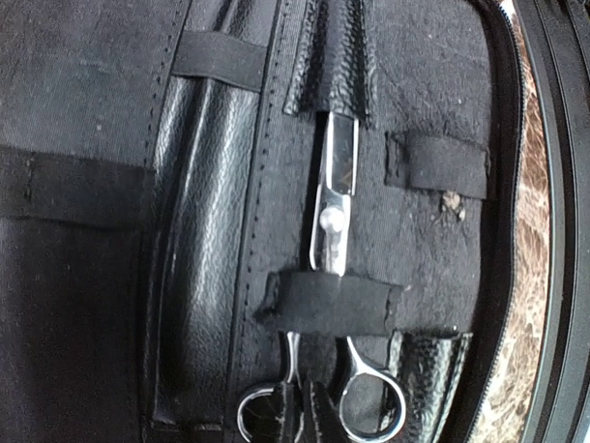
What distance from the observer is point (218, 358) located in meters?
0.097

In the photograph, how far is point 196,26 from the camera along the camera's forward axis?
0.317 feet

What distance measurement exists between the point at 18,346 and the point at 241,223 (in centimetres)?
8.2

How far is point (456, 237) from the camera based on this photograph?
0.335 feet

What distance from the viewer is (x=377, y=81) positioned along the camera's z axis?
103 millimetres

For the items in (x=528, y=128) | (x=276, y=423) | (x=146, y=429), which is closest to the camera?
(x=276, y=423)

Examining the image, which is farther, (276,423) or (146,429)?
(146,429)

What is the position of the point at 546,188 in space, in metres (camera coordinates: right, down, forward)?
(0.107, -0.014, 0.112)

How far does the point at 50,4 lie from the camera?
7.2 centimetres

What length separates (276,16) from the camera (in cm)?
10.2

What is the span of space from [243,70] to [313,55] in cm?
2.4

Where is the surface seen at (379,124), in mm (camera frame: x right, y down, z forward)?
(28, -31, 102)

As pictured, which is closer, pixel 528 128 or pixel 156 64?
pixel 156 64

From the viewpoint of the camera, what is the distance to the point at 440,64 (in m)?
0.103

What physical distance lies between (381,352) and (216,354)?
0.175 ft

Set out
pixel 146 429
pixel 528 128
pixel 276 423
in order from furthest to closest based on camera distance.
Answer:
pixel 528 128 > pixel 146 429 > pixel 276 423

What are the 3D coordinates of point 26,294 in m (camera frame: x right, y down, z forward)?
(-0.078, 0.021, 0.073)

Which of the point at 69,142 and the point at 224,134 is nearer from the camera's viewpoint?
the point at 69,142

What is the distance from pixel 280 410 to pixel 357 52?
4.25 inches

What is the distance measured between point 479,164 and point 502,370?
0.085 meters

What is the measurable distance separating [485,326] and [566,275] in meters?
0.057

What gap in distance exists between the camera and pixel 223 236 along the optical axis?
99 mm

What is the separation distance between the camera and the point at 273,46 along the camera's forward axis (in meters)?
0.101
